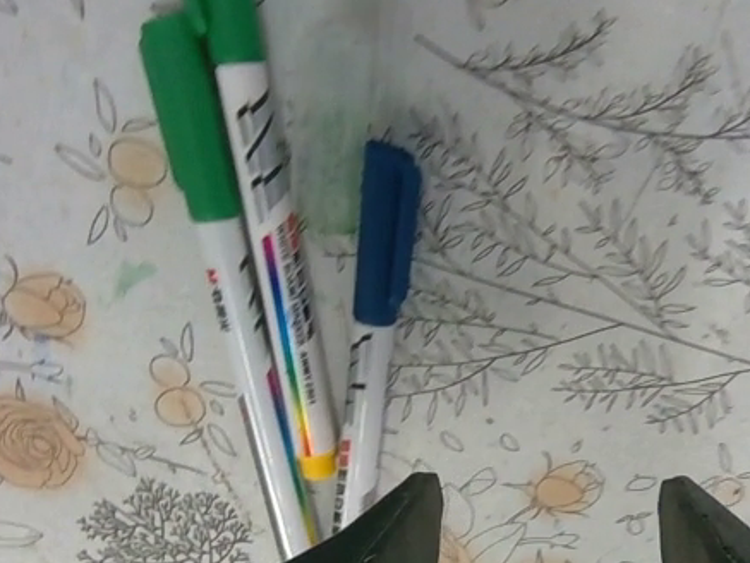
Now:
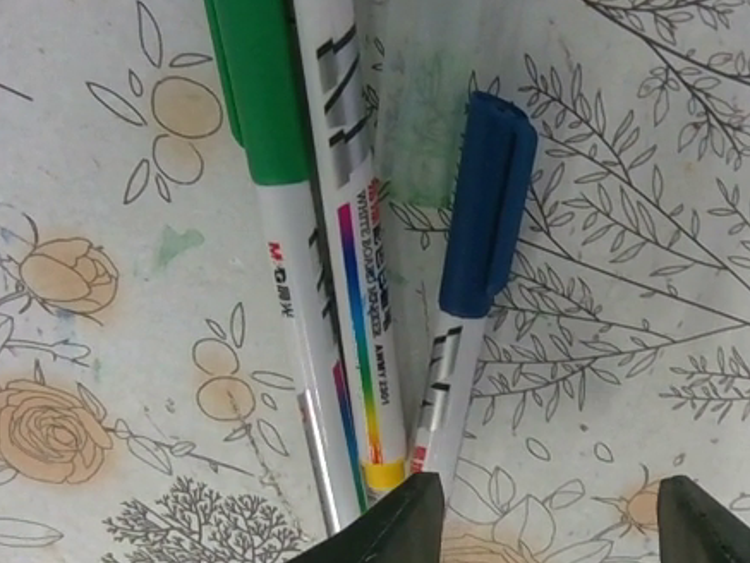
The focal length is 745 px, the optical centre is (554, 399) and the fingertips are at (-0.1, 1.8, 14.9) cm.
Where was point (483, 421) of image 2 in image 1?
[402, 418]
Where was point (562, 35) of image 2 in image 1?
[440, 91]
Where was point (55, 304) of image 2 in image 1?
[32, 330]
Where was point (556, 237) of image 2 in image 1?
[450, 257]
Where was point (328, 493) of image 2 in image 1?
[269, 487]
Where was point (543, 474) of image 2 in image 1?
[458, 464]
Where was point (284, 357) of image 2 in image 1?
[226, 368]
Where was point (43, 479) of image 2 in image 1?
[25, 485]
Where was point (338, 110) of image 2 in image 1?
[257, 159]
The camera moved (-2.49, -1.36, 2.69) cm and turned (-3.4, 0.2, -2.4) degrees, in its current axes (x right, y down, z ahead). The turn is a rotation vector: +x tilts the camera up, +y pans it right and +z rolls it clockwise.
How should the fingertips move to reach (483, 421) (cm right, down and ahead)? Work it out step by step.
Same point in image 1: (402, 418)
Lens distortion: small
Corrected for the turn = (402, 418) rotated by (3.4, -0.2, 2.4) degrees = (399, 367)
Disparity in x = 399 - 483 = -84 px
Pixels from centre = 399 - 554 = -155 px
Depth = (focal length * move right - pixels from centre * move ahead) / disparity = (745 * (-2.49) - (-155) * 2.69) / (-84) = (-1855.05 - (-416.95)) / (-84) = -1438.1 / (-84) = 17.1 cm
Right of the camera = (x - centre x) * depth / focal length = (483 - 554) * 17.1 / 745 = -1.6 cm
Down from the camera = (y - centre y) * depth / focal length = (421 - 399) * 17.1 / 745 = 0.5 cm
Offset = (right, down, depth) - fingertips = (-1.6, 0.5, 17.1) - (-0.1, 1.8, 14.9) = (-1.5, -1.3, 2.2) cm
Would closing now pinch that exact spot? no
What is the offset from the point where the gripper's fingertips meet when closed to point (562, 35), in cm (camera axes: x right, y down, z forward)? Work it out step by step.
Same point in image 1: (440, 91)
Lens distortion: small
Corrected for the turn = (440, 91) rotated by (3.4, -0.2, 2.4) degrees = (449, 33)
Disparity in x = 449 - 562 = -113 px
Pixels from centre = 449 - 554 = -105 px
Depth = (focal length * move right - pixels from centre * move ahead) / disparity = (745 * (-2.49) - (-105) * 2.69) / (-113) = (-1855.05 - (-282.45)) / (-113) = -1572.6 / (-113) = 13.9 cm
Right of the camera = (x - centre x) * depth / focal length = (562 - 554) * 13.9 / 745 = 0.1 cm
Down from the camera = (y - centre y) * depth / focal length = (35 - 399) * 13.9 / 745 = -6.8 cm
Offset = (right, down, depth) - fingertips = (0.1, -6.8, 13.9) - (-0.1, 1.8, 14.9) = (0.2, -8.6, -1.0) cm
Would closing now pinch that exact spot? no
